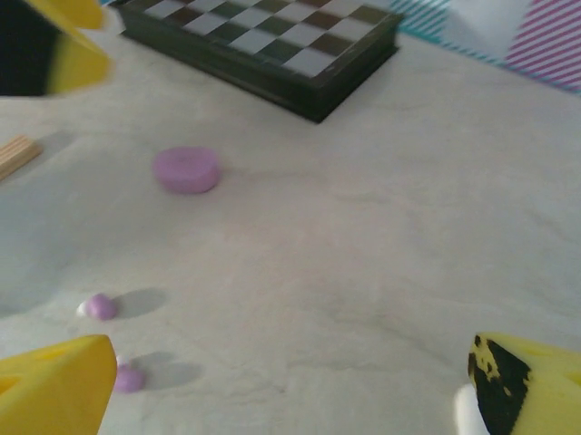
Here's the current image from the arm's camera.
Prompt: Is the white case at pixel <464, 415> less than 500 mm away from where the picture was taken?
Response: Yes.

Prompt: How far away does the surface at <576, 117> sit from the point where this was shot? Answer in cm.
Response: 36.0 cm or so.

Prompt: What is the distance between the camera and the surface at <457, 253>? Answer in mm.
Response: Close to 279 mm.

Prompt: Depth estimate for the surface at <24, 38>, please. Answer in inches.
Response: That's 6.8 in.

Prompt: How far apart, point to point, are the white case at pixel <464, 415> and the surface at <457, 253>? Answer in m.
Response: Best guess: 0.119 m.

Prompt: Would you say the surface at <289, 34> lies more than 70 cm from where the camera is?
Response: No.

